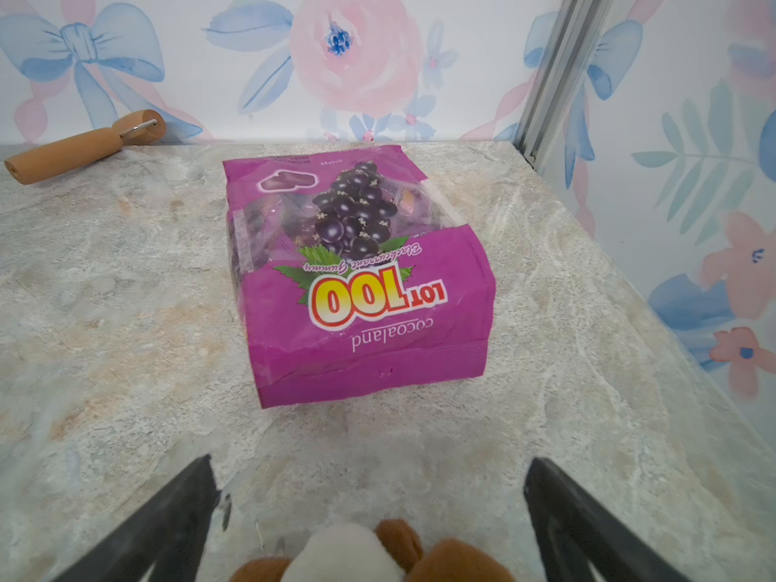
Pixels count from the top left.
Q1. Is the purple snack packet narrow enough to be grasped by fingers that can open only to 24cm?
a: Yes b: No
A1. a

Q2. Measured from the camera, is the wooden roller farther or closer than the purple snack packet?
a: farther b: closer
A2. a

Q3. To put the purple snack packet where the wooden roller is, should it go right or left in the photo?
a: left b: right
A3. a

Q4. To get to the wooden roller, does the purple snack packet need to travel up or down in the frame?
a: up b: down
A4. a

